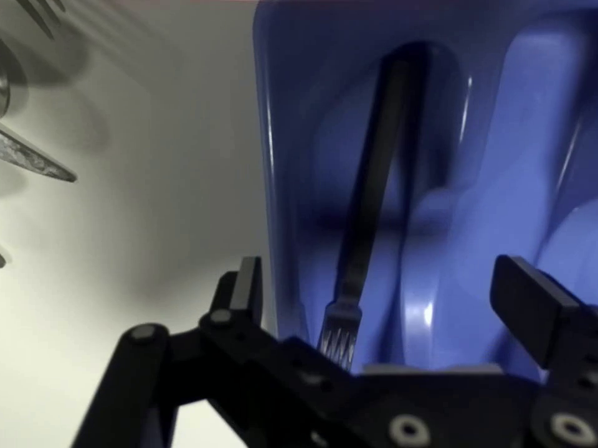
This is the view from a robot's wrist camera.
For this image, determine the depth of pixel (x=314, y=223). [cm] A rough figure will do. About 21 centimetres from the camera.
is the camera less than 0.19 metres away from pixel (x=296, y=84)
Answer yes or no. Yes.
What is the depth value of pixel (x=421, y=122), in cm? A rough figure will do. Depth: 19 centimetres.
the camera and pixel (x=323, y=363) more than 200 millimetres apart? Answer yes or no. No.
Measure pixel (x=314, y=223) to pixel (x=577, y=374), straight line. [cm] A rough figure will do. I'd say 14 centimetres.
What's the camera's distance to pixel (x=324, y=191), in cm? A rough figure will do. Approximately 21 centimetres.
